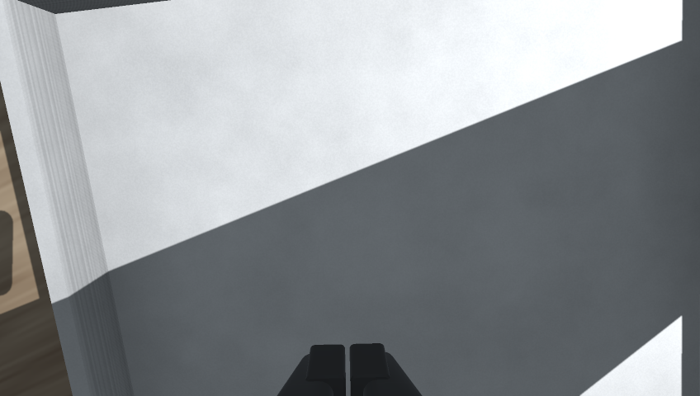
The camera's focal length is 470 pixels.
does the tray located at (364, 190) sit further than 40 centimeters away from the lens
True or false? False
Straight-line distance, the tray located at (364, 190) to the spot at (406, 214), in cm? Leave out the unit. 2.4
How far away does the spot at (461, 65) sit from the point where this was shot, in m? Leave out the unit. 0.216
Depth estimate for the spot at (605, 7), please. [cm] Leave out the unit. 21.2
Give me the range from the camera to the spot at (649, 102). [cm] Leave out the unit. 22.0
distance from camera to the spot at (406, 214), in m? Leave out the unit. 0.228
